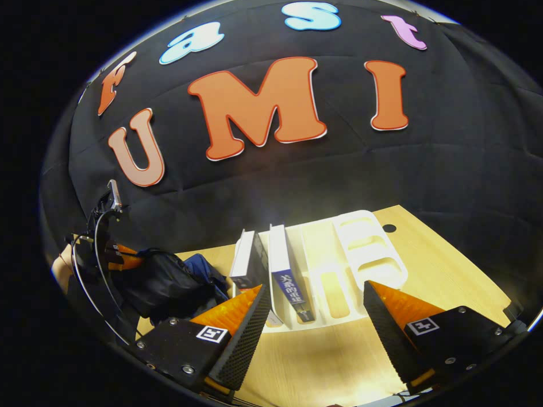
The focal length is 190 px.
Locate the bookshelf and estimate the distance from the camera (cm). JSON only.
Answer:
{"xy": [361, 255], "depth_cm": 32.7}

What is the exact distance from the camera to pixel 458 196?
52.2 cm

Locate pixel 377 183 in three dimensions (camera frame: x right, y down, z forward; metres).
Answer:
(0.378, -0.083, 0.584)

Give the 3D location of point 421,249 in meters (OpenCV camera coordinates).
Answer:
(0.455, 0.164, 0.416)

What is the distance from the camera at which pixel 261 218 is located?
0.654 metres

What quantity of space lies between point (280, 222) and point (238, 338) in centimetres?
59.6

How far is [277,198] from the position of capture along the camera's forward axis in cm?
60.6

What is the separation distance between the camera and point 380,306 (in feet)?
0.283

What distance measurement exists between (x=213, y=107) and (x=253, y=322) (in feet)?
1.713

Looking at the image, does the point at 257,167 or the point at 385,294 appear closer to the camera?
the point at 385,294

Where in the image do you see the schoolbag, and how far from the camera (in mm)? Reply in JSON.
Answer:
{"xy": [169, 283], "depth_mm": 355}

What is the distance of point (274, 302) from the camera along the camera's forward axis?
0.296 meters

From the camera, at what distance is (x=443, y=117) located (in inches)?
15.58

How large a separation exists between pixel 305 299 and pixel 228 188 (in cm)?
43.4

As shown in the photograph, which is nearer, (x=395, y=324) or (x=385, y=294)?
(x=395, y=324)

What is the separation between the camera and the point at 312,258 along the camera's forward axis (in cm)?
47.8

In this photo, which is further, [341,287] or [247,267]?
[341,287]

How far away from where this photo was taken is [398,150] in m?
0.502

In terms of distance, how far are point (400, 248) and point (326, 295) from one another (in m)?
0.292
